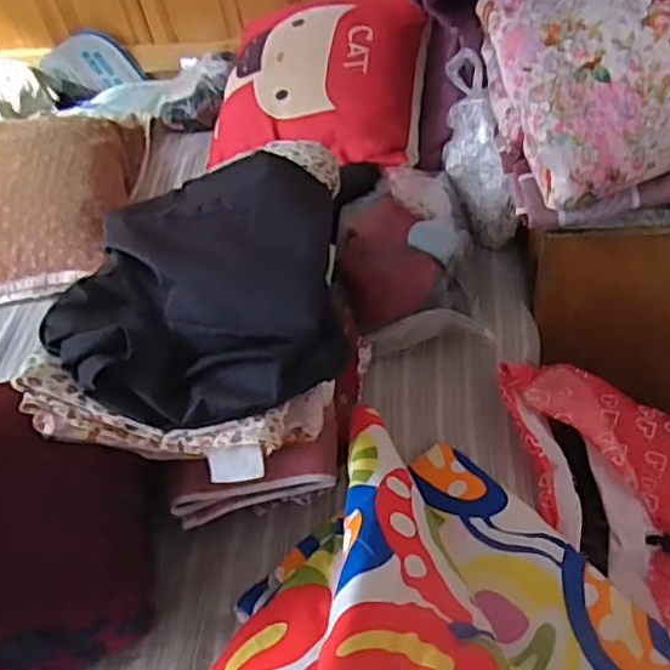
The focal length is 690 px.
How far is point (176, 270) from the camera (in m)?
0.612
